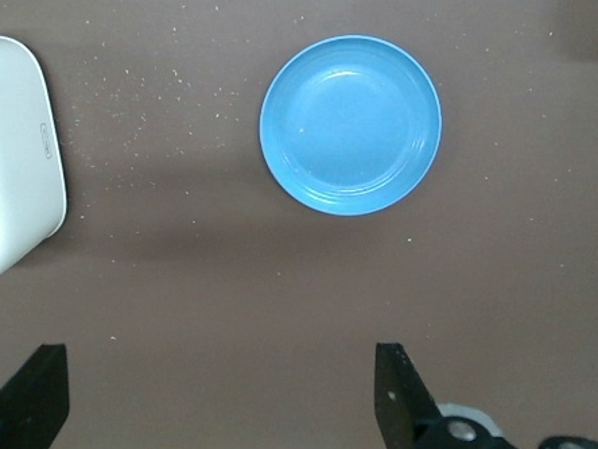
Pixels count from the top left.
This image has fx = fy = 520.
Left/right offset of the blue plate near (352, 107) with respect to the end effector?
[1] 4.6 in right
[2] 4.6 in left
[1]

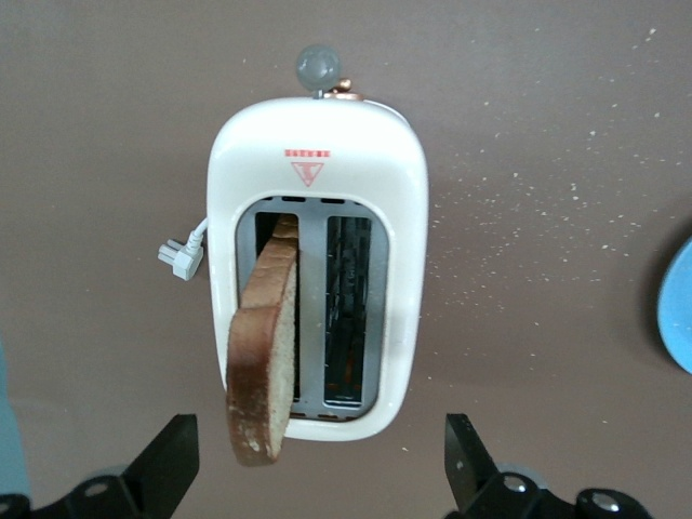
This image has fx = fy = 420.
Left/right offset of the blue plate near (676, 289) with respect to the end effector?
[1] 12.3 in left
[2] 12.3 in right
[2]

